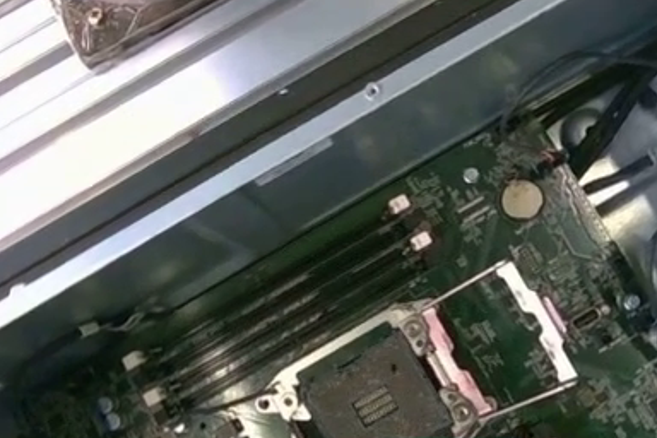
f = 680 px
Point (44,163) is 0.0 cm above the table.
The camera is 35.4 cm above the table.
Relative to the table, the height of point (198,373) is 2.1 cm.
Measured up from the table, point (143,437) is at 1.9 cm.
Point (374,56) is 16.9 cm above the table.
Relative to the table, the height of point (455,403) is 2.2 cm.
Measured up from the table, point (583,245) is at 1.6 cm.
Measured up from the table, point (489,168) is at 1.8 cm.
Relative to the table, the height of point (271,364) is 1.9 cm.
